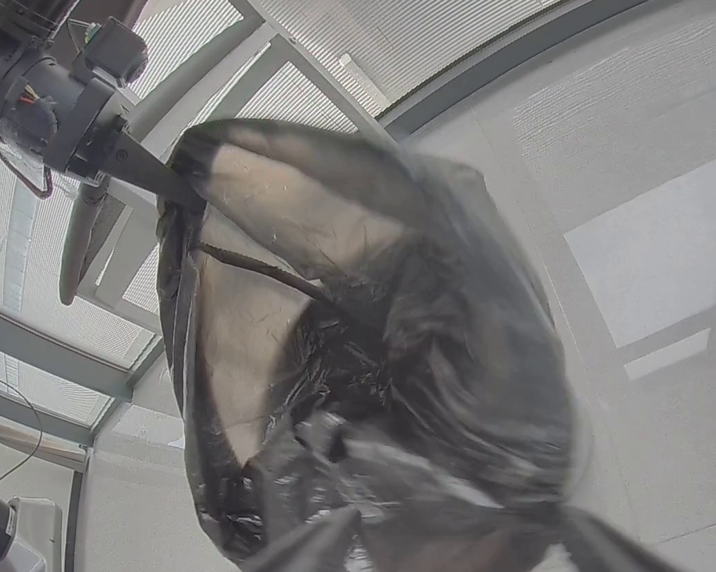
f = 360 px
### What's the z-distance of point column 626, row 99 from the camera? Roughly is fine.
Roughly 44 cm.

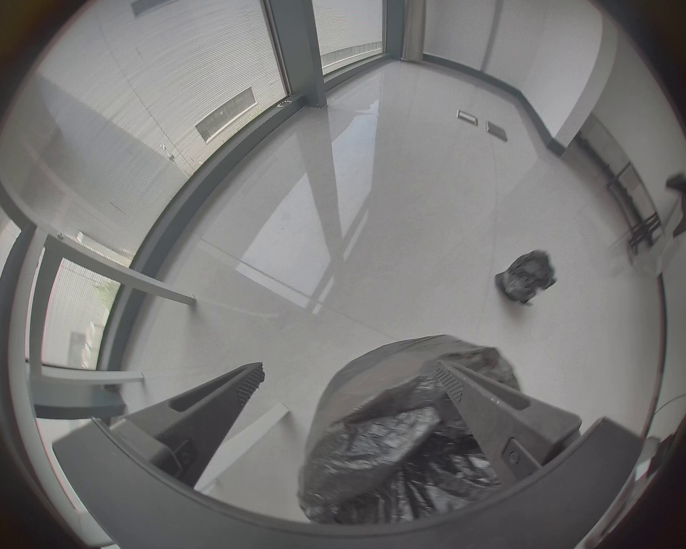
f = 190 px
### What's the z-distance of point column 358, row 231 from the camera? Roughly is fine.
Roughly 45 cm.

